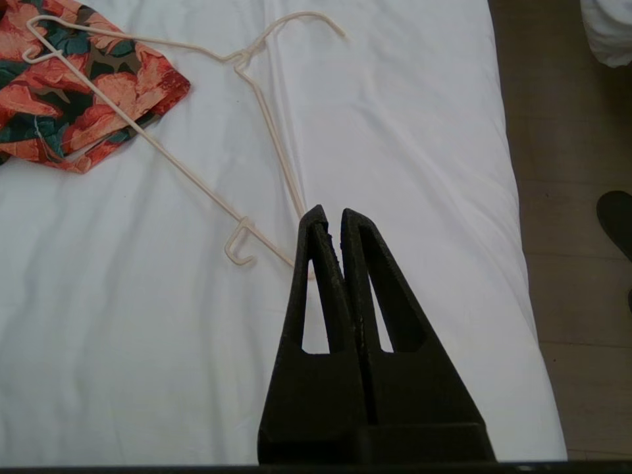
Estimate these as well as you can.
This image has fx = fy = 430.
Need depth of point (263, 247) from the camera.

about 12.9 inches

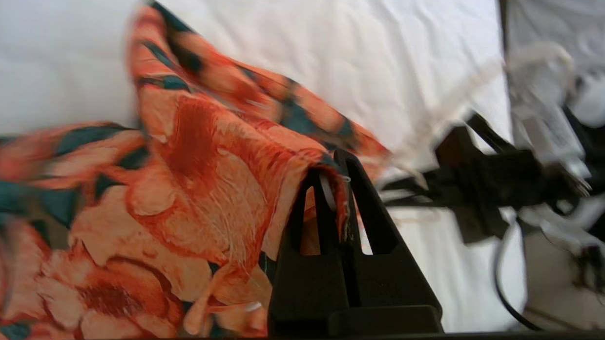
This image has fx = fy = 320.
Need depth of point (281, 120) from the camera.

about 14.9 inches

